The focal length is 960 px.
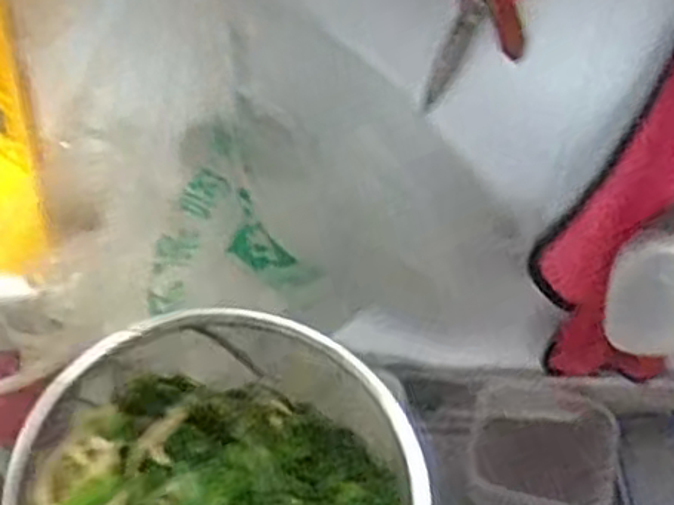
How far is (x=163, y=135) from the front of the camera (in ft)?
2.078

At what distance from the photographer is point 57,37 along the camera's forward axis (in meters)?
0.617

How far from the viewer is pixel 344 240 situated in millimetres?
680

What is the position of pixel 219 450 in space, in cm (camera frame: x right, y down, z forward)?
(-5.9, 10.1, 49.1)

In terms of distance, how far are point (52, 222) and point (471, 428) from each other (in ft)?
1.441

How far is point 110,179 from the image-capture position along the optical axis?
659mm

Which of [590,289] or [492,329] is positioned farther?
[492,329]

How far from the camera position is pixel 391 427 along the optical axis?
480 mm

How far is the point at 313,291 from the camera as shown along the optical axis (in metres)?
0.700

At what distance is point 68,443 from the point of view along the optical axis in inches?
18.98

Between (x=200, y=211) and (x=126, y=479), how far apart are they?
0.208 m

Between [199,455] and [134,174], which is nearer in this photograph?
[199,455]

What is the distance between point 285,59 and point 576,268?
30.3 cm

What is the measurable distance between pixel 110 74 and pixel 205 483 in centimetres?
28.1

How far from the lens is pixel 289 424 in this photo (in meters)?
0.501

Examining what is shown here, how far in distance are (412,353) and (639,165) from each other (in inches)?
11.50

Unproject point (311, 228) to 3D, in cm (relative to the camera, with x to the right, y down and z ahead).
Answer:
(-1.7, -1.7, 66.9)

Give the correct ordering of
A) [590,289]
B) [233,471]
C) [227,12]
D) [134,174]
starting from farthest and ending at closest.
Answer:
1. [590,289]
2. [134,174]
3. [227,12]
4. [233,471]

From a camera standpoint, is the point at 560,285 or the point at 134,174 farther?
the point at 560,285

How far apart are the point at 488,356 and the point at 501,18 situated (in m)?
0.381

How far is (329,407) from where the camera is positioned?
50.1 centimetres

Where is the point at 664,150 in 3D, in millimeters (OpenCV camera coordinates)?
(229, -71, 660)

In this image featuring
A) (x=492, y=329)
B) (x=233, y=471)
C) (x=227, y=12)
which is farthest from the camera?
(x=492, y=329)
